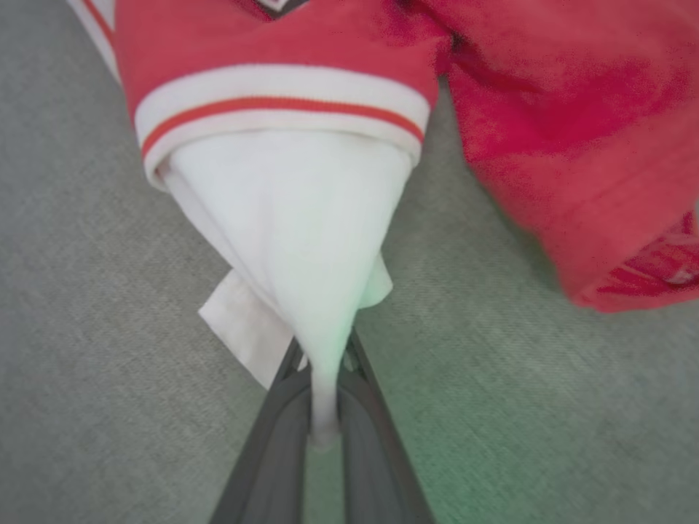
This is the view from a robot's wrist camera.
Prompt: What's the camera depth reading for point x=493, y=256?
Response: Point x=493, y=256 sits about 12.7 cm away.

Prompt: Please determine whether point x=607, y=253 is closer to the camera than point x=569, y=320. (Y/N)
Response: Y

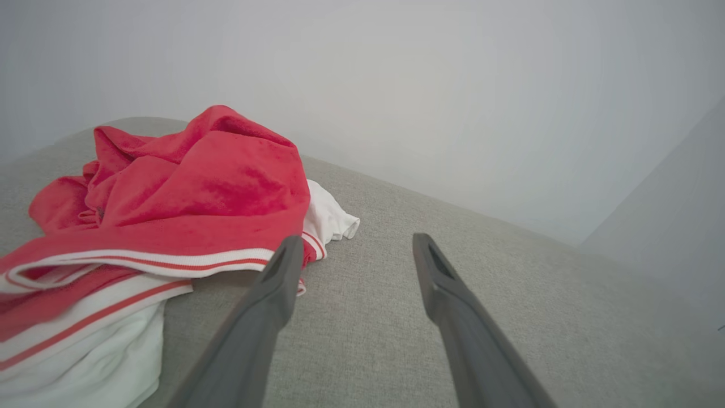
Prompt: What's the camera depth reading for point x=604, y=71?
Response: Point x=604, y=71 sits about 49.5 cm away.

Prompt: Please determine whether point x=154, y=213 is closer to the camera than point x=427, y=369. (Y/N)
Response: Y

